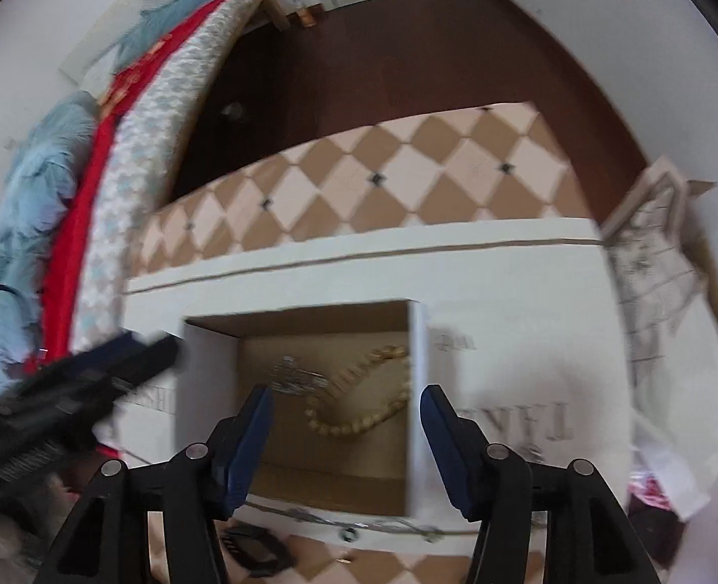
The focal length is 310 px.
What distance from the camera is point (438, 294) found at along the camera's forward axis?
0.230 metres

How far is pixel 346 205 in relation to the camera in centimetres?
27.6

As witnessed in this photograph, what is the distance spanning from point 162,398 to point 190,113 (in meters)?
0.665

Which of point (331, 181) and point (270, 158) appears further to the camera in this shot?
point (270, 158)

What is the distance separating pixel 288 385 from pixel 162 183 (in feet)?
1.698

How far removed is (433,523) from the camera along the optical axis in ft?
0.591

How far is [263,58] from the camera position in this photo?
4.152 ft

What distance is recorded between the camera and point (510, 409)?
0.191m

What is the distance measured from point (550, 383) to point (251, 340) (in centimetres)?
24.9

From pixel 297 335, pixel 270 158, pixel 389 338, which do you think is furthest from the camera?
pixel 270 158

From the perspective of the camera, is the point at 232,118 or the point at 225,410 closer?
the point at 225,410

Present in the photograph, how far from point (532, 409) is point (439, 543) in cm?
12.5

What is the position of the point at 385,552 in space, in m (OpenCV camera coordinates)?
(0.024, 0.206, 0.181)

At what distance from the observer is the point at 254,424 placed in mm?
86

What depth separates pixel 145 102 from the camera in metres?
0.528

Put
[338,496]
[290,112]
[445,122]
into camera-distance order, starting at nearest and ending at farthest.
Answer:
1. [338,496]
2. [445,122]
3. [290,112]

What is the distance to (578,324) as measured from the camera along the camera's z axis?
191 millimetres

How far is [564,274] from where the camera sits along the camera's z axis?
20.4 cm

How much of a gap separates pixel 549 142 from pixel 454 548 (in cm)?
36.9

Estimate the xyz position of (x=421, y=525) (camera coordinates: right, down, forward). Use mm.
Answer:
(50, 176, 182)

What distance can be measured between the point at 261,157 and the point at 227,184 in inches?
29.99

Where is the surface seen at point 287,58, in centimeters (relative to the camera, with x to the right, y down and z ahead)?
(-33.4, -117.2, 118.6)

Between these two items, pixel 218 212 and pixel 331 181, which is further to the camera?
pixel 218 212
